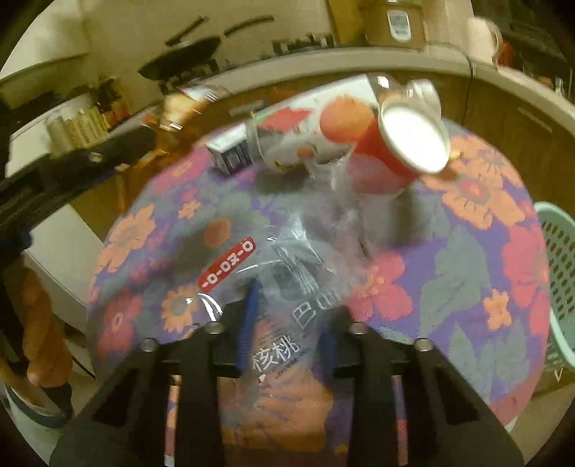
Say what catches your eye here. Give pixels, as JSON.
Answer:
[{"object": "clear bag", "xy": [305, 259]}]

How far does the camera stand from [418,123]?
107 mm

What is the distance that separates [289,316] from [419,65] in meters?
0.673

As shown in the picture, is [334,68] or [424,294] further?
[334,68]

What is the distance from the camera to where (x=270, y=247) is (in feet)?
0.551

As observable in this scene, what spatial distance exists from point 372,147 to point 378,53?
1.623ft

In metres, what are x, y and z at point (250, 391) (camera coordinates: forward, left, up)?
(0.102, 0.021, -0.091)

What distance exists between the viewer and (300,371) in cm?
10.5

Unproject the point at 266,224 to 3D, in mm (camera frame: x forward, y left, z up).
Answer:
(190, 18, 8)

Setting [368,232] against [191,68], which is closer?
[368,232]

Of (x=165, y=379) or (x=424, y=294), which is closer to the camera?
(x=165, y=379)

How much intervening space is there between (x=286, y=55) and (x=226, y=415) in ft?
2.018

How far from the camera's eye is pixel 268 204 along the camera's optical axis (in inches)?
8.16

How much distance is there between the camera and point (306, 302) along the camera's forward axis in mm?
133

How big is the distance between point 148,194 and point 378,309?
1.186 ft

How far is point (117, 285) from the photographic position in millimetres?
188

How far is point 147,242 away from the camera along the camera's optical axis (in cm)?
22.3

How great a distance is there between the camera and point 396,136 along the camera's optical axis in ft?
0.344
